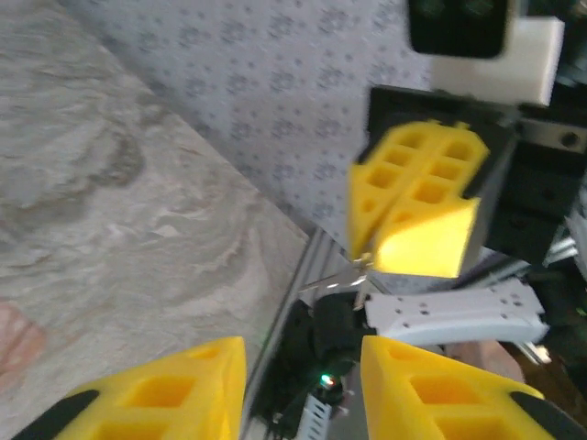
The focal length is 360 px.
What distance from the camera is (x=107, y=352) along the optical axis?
1.187 feet

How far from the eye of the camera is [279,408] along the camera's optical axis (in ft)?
1.47

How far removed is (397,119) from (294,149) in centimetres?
56.1

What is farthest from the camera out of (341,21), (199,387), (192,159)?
(192,159)

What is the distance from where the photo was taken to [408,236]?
100mm

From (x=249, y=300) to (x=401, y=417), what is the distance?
0.48 meters

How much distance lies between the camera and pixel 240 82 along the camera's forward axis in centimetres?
63.6

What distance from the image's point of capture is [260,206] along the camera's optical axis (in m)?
0.66

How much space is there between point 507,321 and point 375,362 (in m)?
0.37

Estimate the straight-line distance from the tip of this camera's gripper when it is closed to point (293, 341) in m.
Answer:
0.40

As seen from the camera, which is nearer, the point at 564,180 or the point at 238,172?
the point at 564,180

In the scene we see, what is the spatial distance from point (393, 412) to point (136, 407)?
0.149ft

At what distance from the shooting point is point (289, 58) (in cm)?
59.2

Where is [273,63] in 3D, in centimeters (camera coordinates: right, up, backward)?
(-3.0, 26.4, -60.4)

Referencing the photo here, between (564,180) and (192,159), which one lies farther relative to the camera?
(192,159)

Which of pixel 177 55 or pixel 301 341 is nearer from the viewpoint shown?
pixel 301 341

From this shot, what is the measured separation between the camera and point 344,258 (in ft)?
2.45

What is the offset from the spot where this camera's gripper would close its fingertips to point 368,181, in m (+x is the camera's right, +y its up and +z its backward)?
(0.021, 0.046, -0.015)

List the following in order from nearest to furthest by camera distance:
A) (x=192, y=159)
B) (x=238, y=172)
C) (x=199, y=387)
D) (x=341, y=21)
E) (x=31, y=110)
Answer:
(x=199, y=387), (x=31, y=110), (x=341, y=21), (x=192, y=159), (x=238, y=172)

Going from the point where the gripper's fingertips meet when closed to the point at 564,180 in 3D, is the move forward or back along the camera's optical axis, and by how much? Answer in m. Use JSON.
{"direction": "forward", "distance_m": 0.035}

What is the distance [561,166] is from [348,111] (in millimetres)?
514

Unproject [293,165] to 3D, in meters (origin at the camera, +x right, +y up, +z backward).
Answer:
(0.005, 0.105, -0.693)

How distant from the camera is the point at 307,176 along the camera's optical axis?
2.285ft

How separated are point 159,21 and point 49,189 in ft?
1.22

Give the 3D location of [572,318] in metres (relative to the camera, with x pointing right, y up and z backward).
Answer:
(0.285, -0.100, -0.361)

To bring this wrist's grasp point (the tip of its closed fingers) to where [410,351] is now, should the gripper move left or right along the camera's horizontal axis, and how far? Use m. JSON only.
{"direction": "right", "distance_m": 0.025}

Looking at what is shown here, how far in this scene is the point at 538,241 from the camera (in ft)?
0.45
